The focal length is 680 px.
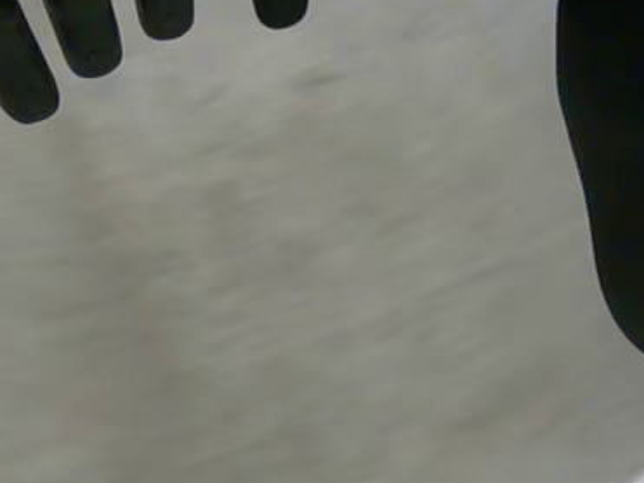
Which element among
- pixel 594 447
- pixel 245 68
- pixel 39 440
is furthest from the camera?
pixel 594 447

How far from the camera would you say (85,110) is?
631 mm

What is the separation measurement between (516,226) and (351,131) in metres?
0.264

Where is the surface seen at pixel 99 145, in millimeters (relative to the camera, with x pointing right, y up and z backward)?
(-207, 90, -629)

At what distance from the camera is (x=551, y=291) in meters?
0.897

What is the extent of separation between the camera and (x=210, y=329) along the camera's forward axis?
637mm

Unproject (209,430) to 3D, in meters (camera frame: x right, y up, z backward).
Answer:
(-0.103, -0.172, -0.611)

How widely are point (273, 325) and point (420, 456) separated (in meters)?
0.217

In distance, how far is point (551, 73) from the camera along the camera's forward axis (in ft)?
3.365

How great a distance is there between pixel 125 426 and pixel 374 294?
0.992ft

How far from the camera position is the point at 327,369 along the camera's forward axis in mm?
692

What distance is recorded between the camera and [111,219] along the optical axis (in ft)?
2.021

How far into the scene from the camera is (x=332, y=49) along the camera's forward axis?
810 mm

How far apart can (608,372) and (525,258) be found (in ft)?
0.643

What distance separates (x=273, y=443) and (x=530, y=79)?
648mm

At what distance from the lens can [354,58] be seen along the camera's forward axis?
825mm

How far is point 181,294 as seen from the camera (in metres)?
0.632

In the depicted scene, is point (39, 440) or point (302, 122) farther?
point (302, 122)

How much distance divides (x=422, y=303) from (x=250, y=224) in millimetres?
225

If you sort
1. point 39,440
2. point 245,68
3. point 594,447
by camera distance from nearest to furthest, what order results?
point 39,440 → point 245,68 → point 594,447

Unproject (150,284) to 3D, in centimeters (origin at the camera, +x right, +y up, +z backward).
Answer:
(-15.8, -3.9, -61.9)

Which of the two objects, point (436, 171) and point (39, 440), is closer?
point (39, 440)

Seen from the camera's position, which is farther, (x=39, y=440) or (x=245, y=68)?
(x=245, y=68)
